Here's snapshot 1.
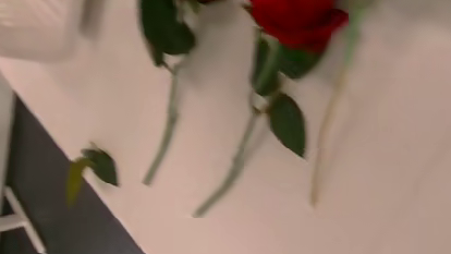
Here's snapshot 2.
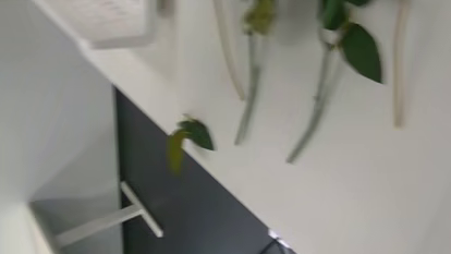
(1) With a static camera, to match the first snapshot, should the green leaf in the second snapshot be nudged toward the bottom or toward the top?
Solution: toward the bottom
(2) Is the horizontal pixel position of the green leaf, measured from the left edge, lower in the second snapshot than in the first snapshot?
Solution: no
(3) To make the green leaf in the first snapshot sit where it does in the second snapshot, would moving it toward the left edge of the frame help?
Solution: no
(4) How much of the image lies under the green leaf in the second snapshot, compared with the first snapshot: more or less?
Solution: more
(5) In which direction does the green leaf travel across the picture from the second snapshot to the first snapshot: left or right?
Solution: left
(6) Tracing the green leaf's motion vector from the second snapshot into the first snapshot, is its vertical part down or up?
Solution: down
